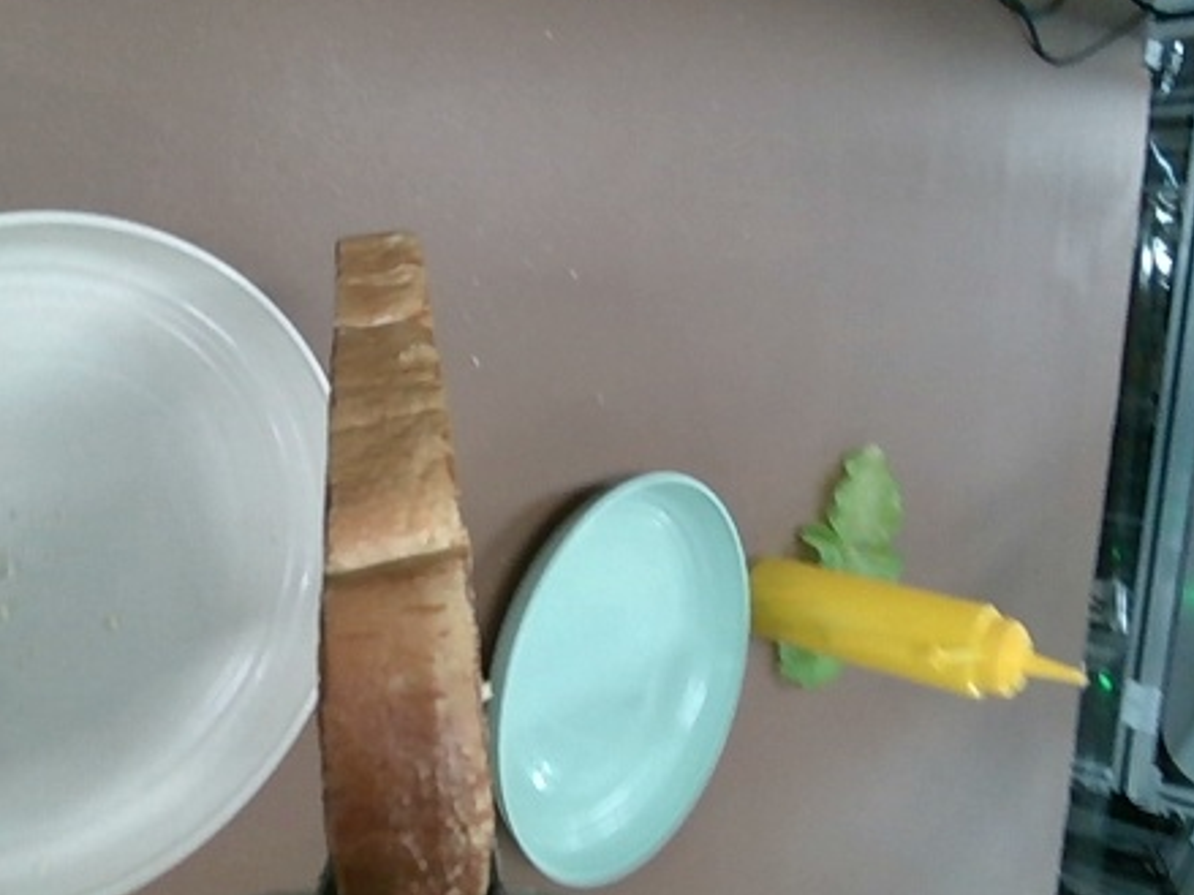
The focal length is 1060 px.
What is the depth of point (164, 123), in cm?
32.8
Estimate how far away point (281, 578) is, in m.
0.367
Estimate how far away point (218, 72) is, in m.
0.339
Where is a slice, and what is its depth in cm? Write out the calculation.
Pixel: (398, 602)
Opposite edges: (326, 585), (469, 573)
Span in pixels = √((469 − 326)² + (585 − 573)²) = 144 px
Actual span ≈ 1.7 cm
Distance from the camera = focal length × actual span ÷ span in pixels = 1060 × 1.7 ÷ 144 = 12.5 cm
